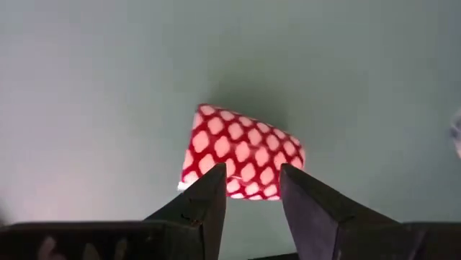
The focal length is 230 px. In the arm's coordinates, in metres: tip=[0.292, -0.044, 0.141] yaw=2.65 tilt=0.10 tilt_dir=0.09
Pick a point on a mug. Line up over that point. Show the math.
Mug: pixel (241, 156)
Going straight down, the gripper lands at: (253, 94)
Gap right in the image ≈ -0.010 m
Gap up in the image ≈ -0.032 m
Image right, in the arm's axes = (cos(yaw), sin(yaw)) = (cos(2.65), sin(2.65)) = (-0.882, 0.472)
Image up, in the arm's axes = (-sin(yaw), cos(yaw)) = (-0.472, -0.882)
Move = gap right × image right + gap up × image up = -0.010 × (-0.882, 0.472) + (-0.032) × (-0.472, -0.882) = (0.024, 0.024) m
Goal = tip + move = (0.292, -0.044) + (0.024, 0.024) = (0.316, -0.020) m
Length of the move = √(0.024² + 0.024²) = 0.034 m
Lined up before the move (within 0.02 m)? 0.034 ≥ 0.02, so no
